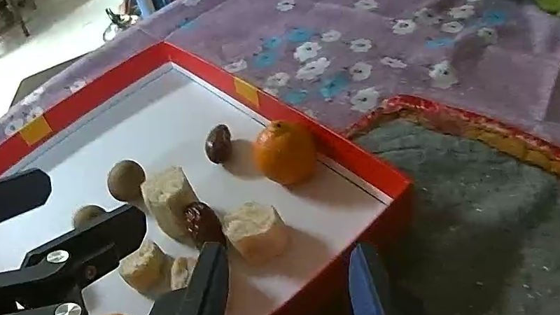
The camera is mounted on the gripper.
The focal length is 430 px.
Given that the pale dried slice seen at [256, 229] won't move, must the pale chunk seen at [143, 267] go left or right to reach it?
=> Right
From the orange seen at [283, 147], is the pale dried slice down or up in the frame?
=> Down
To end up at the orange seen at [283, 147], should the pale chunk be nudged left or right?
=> Right
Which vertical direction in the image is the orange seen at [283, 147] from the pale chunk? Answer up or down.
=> Up
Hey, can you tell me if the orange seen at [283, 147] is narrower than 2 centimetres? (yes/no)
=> No
